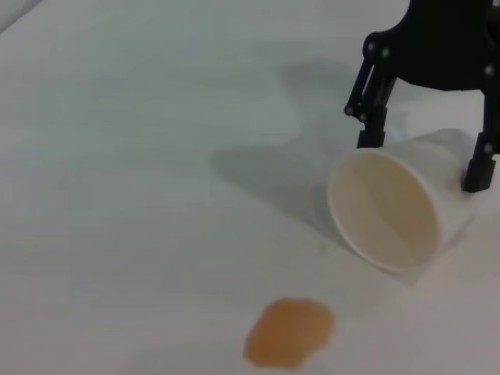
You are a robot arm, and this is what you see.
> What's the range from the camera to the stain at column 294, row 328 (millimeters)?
360mm
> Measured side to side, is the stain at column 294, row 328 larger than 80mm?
no
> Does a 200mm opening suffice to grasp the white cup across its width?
yes
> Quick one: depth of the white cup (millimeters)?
380mm
